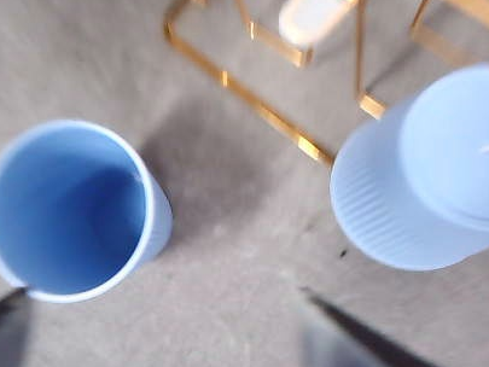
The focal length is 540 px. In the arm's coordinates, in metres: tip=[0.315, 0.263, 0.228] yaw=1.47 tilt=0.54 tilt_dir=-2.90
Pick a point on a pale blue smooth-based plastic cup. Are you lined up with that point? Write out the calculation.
Pale blue smooth-based plastic cup: at (75, 211)
Going straight down, the gripper lands at: (240, 291)
Offset right in the picture ≈ -0.099 m
Offset up in the picture ≈ 0.047 m
Picture right, in the arm's axes = (cos(yaw), sin(yaw)) = (cos(1.47), sin(1.47)) = (0.101, 0.995)
Picture up, in the arm's axes = (-sin(yaw), cos(yaw)) = (-0.995, 0.101)
Move = offset right × picture right + offset up × picture up = -0.099 × (0.101, 0.995) + 0.047 × (-0.995, 0.101) = (-0.057, -0.094) m
New position = tip + move = (0.315, 0.263) + (-0.057, -0.094) = (0.258, 0.169) m
Distance to move = √((-0.057)² + (-0.094)²) = 0.110 m
Lined up (within 0.02 m)? 0.110 ≥ 0.02, so no
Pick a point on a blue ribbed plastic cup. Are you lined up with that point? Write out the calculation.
Blue ribbed plastic cup: at (437, 181)
Going straight down, the gripper lands at: (240, 291)
Offset right in the picture ≈ 0.075 m
Offset up in the picture ≈ 0.044 m
Picture right, in the arm's axes = (cos(yaw), sin(yaw)) = (cos(1.47), sin(1.47)) = (0.101, 0.995)
Picture up, in the arm's axes = (-sin(yaw), cos(yaw)) = (-0.995, 0.101)
Move = offset right × picture right + offset up × picture up = 0.075 × (0.101, 0.995) + 0.044 × (-0.995, 0.101) = (-0.036, 0.079) m
New position = tip + move = (0.315, 0.263) + (-0.036, 0.079) = (0.279, 0.342) m
Distance to move = √((-0.036)² + 0.079²) = 0.087 m
Lined up (within 0.02 m)? 0.087 ≥ 0.02, so no
